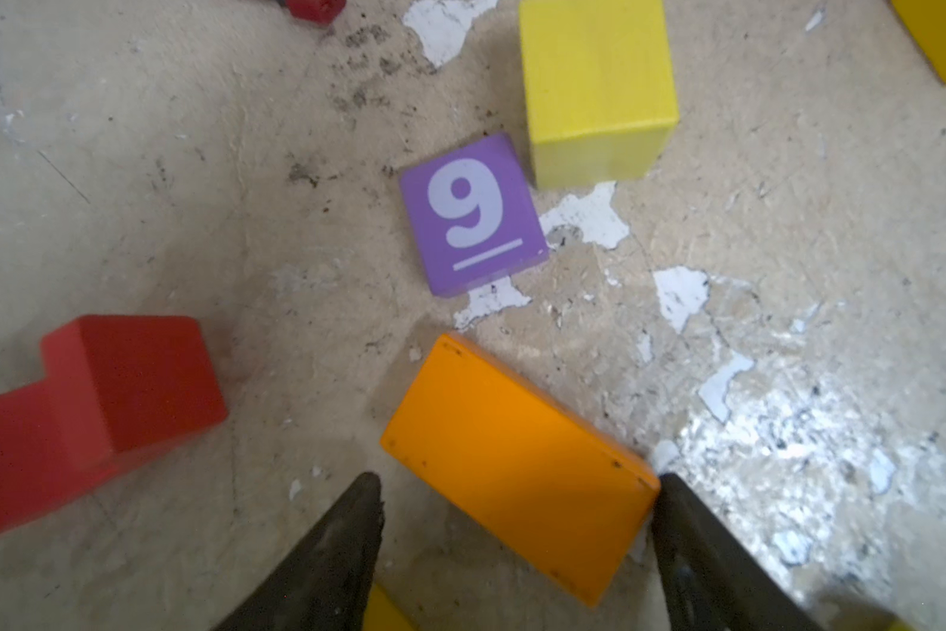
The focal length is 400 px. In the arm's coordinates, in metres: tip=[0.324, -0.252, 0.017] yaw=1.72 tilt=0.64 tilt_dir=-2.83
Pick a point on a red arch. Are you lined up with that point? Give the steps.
Red arch: pixel (83, 407)
Where the gripper would land if lowered straight down: (513, 503)
Error right in the image ≈ -0.087 m
Error up in the image ≈ 0.023 m
Image right, in the arm's axes = (cos(yaw), sin(yaw)) = (cos(1.72), sin(1.72)) = (-0.149, 0.989)
Image up, in the arm's axes = (-sin(yaw), cos(yaw)) = (-0.989, -0.149)
Move = error right * image right + error up * image up = -0.087 * (-0.149, 0.989) + 0.023 * (-0.989, -0.149) = (-0.010, -0.089) m
New position = tip + move = (0.324, -0.252) + (-0.010, -0.089) = (0.314, -0.341) m
Distance to move = sqrt((-0.010)^2 + (-0.089)^2) = 0.090 m
Lined up (within 0.02 m)? 0.090 >= 0.02, so no
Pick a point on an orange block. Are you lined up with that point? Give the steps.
Orange block: pixel (518, 464)
Where the gripper would land if lowered straight down: (513, 503)
Error right in the image ≈ 0.001 m
Error up in the image ≈ 0.010 m
Image right, in the arm's axes = (cos(yaw), sin(yaw)) = (cos(1.72), sin(1.72)) = (-0.149, 0.989)
Image up, in the arm's axes = (-sin(yaw), cos(yaw)) = (-0.989, -0.149)
Move = error right * image right + error up * image up = 0.001 * (-0.149, 0.989) + 0.010 * (-0.989, -0.149) = (-0.010, -0.001) m
New position = tip + move = (0.324, -0.252) + (-0.010, -0.001) = (0.314, -0.253) m
Distance to move = sqrt((-0.010)^2 + (-0.001)^2) = 0.010 m
Lined up (within 0.02 m)? 0.010 < 0.02, so yes
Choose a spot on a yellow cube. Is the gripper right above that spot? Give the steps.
Yellow cube: pixel (596, 77)
Where the gripper would land if lowered straight down: (513, 503)
Error right in the image ≈ 0.021 m
Error up in the image ≈ 0.083 m
Image right, in the arm's axes = (cos(yaw), sin(yaw)) = (cos(1.72), sin(1.72)) = (-0.149, 0.989)
Image up, in the arm's axes = (-sin(yaw), cos(yaw)) = (-0.989, -0.149)
Move = error right * image right + error up * image up = 0.021 * (-0.149, 0.989) + 0.083 * (-0.989, -0.149) = (-0.085, 0.008) m
New position = tip + move = (0.324, -0.252) + (-0.085, 0.008) = (0.239, -0.244) m
Distance to move = sqrt((-0.085)^2 + 0.008^2) = 0.085 m
Lined up (within 0.02 m)? 0.085 >= 0.02, so no
